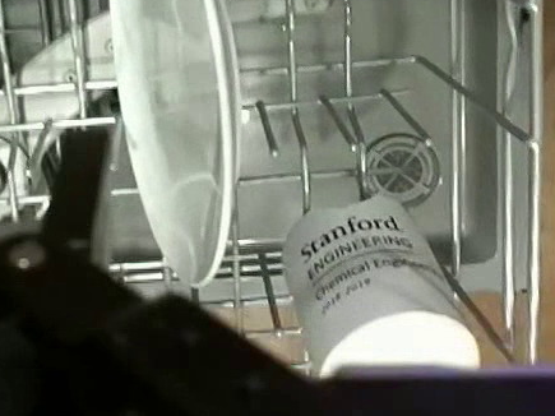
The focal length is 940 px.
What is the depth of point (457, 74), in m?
0.521
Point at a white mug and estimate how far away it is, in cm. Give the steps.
Position in the image: (378, 313)
Endpoints: (299, 316), (442, 274)
Size in pixels = sqrt((442 - 299)^2 + (316 - 274)^2) = 149 px
Physical size: about 7.5 cm
Depth = focal length * physical size / size in pixels = 940 * 7.5 / 149 = 47.3 cm
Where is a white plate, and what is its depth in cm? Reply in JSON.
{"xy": [169, 13], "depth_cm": 44.1}
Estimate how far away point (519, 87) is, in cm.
42.3
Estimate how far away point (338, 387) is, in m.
0.086
